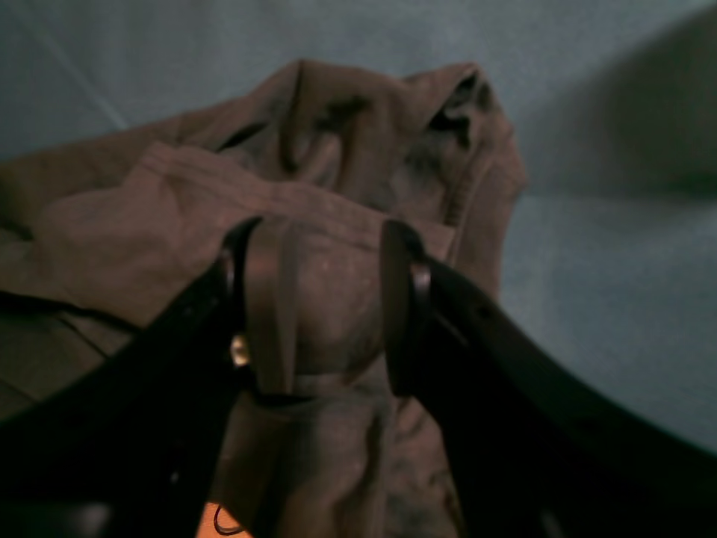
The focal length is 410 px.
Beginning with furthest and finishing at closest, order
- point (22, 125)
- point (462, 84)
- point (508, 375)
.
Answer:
1. point (22, 125)
2. point (462, 84)
3. point (508, 375)

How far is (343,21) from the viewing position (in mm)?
200

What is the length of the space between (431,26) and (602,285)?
0.140 m

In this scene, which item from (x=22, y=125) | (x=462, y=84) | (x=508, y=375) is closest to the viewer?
(x=508, y=375)

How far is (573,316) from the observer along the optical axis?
0.182m

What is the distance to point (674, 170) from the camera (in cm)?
17.8

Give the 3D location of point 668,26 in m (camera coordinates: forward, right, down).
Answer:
(0.179, 0.130, -0.102)

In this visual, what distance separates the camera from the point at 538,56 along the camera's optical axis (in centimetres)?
18.6

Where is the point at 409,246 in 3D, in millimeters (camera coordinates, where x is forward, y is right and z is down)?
(92, 11, -5)

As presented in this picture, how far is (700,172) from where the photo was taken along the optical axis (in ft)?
0.578

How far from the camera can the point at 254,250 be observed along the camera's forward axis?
0.288ft

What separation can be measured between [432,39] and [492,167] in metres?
0.079

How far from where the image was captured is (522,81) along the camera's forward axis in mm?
187

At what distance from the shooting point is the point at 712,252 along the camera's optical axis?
0.575ft

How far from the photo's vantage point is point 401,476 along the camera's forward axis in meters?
0.159

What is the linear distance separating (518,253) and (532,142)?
5.0cm

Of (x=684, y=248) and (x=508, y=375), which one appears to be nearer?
(x=508, y=375)

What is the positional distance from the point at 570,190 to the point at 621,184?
2.0 centimetres

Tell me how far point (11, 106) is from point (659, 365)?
0.373m

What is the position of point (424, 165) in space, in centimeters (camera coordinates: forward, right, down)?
(16.0, 2.5, -4.0)

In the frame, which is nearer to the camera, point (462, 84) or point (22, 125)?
point (462, 84)

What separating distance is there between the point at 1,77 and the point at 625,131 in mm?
348
